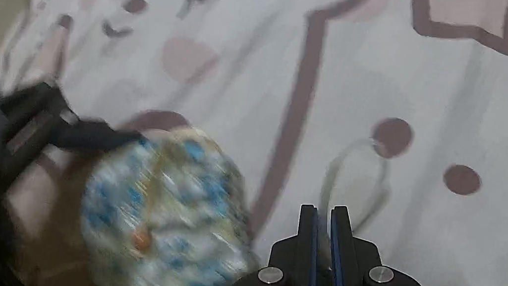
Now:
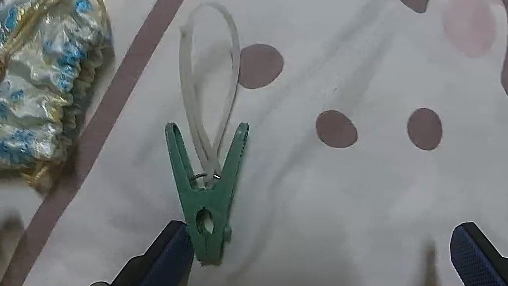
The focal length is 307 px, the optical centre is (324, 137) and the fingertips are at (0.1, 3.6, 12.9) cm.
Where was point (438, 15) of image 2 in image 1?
out of view
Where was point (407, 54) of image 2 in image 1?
out of view
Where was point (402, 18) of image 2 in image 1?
[500, 66]
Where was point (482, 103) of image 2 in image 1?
out of view
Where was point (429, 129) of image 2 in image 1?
out of view
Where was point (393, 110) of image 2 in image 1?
[506, 153]
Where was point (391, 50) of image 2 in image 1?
[495, 100]
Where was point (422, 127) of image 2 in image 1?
out of view
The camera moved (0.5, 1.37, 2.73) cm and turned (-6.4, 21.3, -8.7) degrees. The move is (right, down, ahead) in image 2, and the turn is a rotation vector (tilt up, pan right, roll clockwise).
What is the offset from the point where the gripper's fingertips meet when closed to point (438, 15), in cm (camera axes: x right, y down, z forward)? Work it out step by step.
Match in image 1: out of view, so can't triangulate
Depth by eye ≈ 15.6 cm
Right of the camera ≈ 6.5 cm
Down from the camera ≈ -6.9 cm
Offset = (right, down, depth) - fingertips = (6.5, -6.9, 15.6) - (0.1, 3.6, 12.9) = (6.4, -10.5, 2.7) cm
Would the fingertips close on that exact spot? no
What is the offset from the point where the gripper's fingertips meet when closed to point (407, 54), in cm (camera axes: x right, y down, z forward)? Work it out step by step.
Match in image 1: out of view, so can't triangulate
Depth by eye ≈ 14.3 cm
Right of the camera ≈ 4.1 cm
Down from the camera ≈ -4.1 cm
Offset = (right, down, depth) - fingertips = (4.1, -4.1, 14.3) - (0.1, 3.6, 12.9) = (4.0, -7.7, 1.4) cm
Would the fingertips close on that exact spot? no
